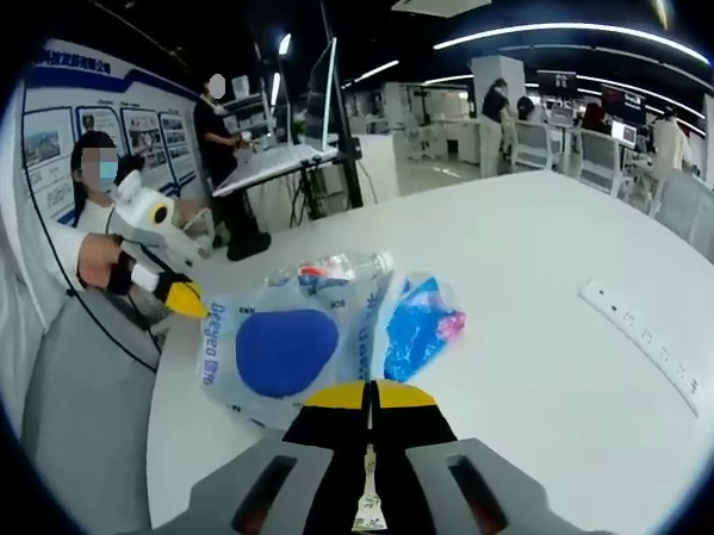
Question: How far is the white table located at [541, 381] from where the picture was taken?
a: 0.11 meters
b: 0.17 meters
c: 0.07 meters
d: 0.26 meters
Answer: b: 0.17 meters

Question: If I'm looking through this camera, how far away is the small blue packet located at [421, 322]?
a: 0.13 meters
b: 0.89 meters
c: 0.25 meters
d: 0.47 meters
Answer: c: 0.25 meters

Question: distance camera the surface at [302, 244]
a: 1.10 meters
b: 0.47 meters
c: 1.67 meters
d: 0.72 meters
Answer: b: 0.47 meters

